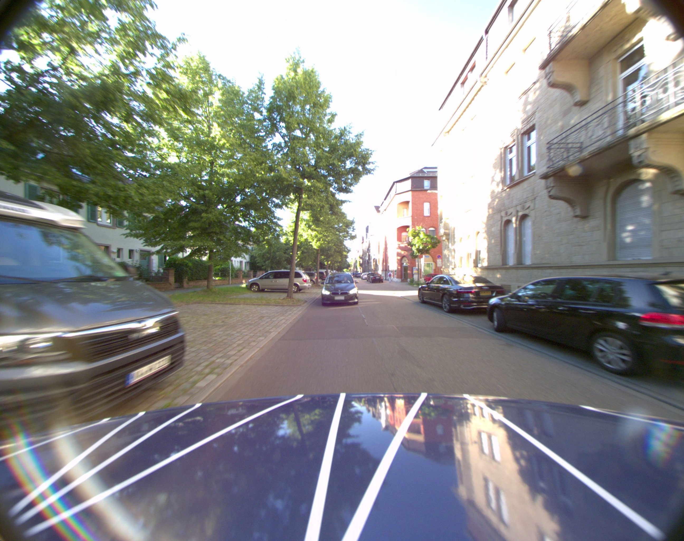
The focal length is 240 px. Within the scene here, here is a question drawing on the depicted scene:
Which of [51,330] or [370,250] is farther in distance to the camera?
[370,250]

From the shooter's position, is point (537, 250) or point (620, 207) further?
point (537, 250)

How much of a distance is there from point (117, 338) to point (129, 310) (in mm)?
543

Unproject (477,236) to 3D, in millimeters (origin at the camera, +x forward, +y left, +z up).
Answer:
(14293, -7986, 2192)

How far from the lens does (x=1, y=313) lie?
1931mm

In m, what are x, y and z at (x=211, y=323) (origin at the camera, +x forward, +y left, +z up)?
(7.76, 4.25, -1.63)

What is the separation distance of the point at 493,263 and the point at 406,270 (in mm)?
26100

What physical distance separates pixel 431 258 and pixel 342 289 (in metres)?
25.7

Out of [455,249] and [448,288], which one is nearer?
[448,288]

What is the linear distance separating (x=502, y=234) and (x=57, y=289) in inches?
546

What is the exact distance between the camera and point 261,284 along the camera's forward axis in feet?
59.8

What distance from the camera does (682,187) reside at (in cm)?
508

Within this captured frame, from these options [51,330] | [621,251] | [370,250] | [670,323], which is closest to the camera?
[51,330]

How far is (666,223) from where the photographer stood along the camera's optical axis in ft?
18.2

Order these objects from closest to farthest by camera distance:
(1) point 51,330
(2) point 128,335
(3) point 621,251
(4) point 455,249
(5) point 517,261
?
(1) point 51,330 < (2) point 128,335 < (3) point 621,251 < (5) point 517,261 < (4) point 455,249

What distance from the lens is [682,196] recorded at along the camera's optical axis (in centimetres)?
509

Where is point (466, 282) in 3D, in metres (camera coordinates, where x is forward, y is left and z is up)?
(9.04, -4.64, -0.35)

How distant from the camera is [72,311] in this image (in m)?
2.30

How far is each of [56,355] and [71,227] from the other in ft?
8.49

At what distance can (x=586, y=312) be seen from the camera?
3.95 meters

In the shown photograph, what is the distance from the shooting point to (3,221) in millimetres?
2550

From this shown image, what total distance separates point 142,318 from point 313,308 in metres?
9.11

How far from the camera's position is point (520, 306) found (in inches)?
211
